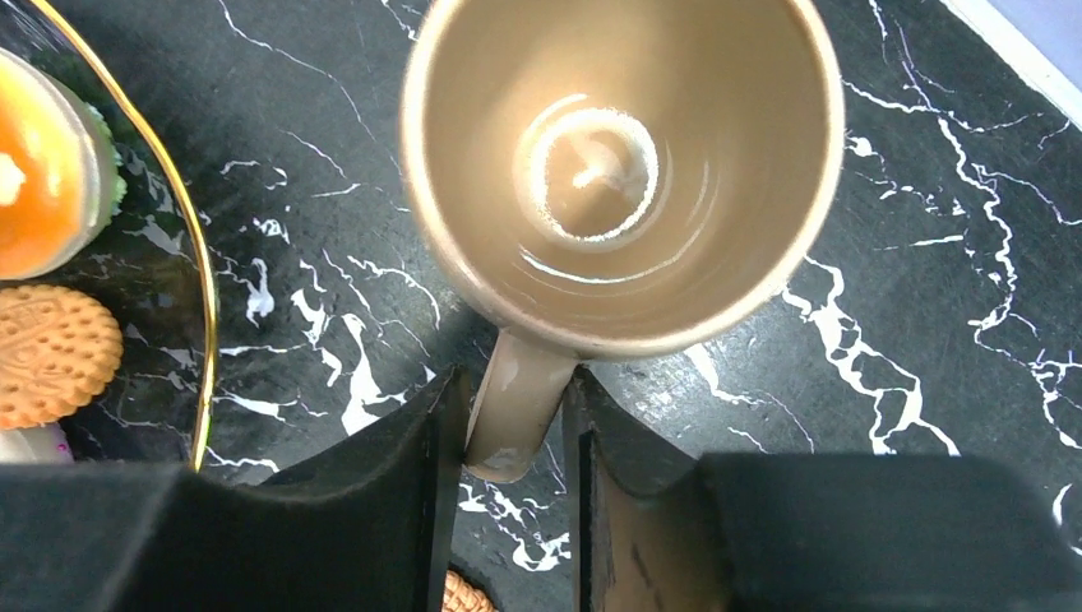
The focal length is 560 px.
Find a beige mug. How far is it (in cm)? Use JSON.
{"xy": [625, 124], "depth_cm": 13.9}
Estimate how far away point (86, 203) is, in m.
0.16
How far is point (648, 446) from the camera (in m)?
0.09
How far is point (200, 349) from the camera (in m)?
0.20
